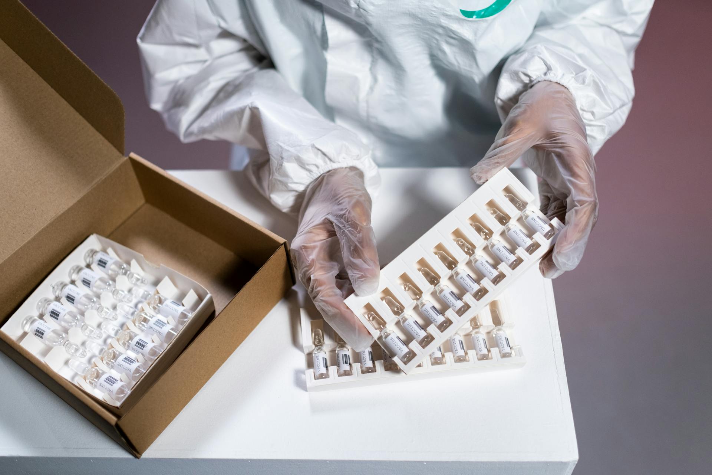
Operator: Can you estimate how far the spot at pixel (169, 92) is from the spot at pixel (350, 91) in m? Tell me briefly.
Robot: It's about 0.191 m.
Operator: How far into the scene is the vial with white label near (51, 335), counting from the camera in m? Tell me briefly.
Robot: 0.676 m.
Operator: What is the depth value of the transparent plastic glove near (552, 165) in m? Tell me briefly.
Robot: That's 0.708 m.
